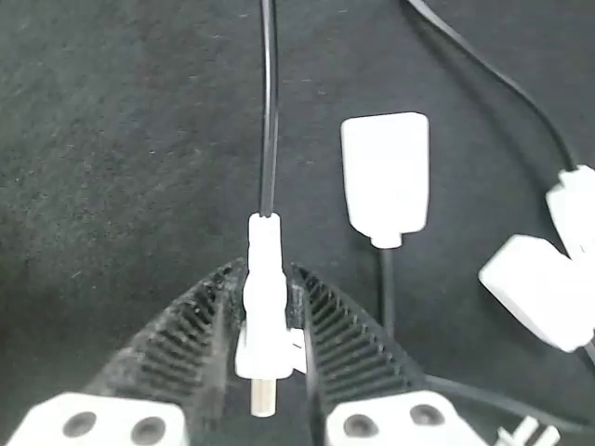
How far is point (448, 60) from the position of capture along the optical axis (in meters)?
0.198

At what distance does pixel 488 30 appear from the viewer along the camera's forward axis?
199 millimetres

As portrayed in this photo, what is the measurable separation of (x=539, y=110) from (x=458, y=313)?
0.105m

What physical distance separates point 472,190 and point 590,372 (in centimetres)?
11.6

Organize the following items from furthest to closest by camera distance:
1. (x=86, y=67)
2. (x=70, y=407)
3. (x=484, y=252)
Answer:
(x=484, y=252) > (x=86, y=67) > (x=70, y=407)

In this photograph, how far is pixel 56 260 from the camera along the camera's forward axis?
0.616ft

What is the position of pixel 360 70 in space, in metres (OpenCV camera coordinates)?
(0.031, -0.067, 0.194)

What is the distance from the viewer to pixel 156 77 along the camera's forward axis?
0.186 meters

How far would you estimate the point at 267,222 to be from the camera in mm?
130

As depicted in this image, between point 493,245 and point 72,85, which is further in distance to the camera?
point 493,245

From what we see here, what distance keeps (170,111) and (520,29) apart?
16.8 cm

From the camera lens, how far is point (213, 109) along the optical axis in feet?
0.621

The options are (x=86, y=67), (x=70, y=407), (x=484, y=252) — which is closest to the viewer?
(x=70, y=407)

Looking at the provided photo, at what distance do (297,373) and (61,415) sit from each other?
5.60 inches

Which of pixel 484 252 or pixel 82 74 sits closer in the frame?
pixel 82 74

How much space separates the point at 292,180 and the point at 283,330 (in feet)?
0.288

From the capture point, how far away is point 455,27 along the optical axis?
0.646 ft

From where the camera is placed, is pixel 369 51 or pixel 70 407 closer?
pixel 70 407

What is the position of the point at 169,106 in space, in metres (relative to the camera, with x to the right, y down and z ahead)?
(-0.054, -0.049, 0.188)

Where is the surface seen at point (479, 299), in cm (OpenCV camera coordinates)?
(9.2, 4.1, 20.9)

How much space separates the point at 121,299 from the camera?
192 millimetres

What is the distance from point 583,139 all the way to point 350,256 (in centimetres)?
12.9

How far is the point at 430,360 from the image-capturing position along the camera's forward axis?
20.9 centimetres
